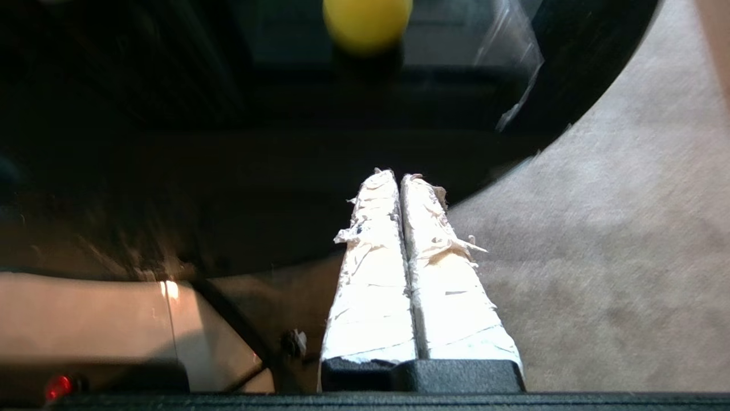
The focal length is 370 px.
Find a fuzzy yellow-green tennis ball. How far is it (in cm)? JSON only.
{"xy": [366, 23], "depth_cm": 26.9}
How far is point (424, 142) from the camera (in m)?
0.26
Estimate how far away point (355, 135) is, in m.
0.26
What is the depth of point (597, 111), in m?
0.77
